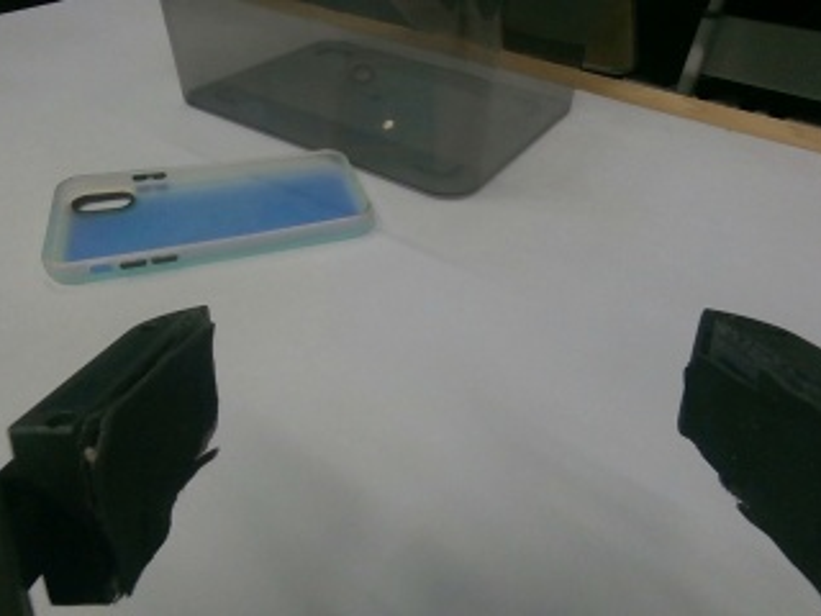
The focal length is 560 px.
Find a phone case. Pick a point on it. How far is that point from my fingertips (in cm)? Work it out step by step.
Where the fingertips would meet: pixel (435, 339), depth ≈ 11.2 cm
Phone case: pixel (137, 222), depth ≈ 27.2 cm
Ahead = object depth - fingertip depth = 27.2 - 11.2 = 16.0 cm
Right of the fingertips ≈ -13.3 cm
Down from the fingertips ≈ -4.8 cm
Straight-line distance = sqrt(ahead^2 + right^2 + down^2) = sqrt(16.0^2 + (-13.3)^2 + (-4.8)^2) = 21.4 cm
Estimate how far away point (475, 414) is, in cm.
19.1
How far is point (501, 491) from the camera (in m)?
0.171
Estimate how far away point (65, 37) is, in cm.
47.7
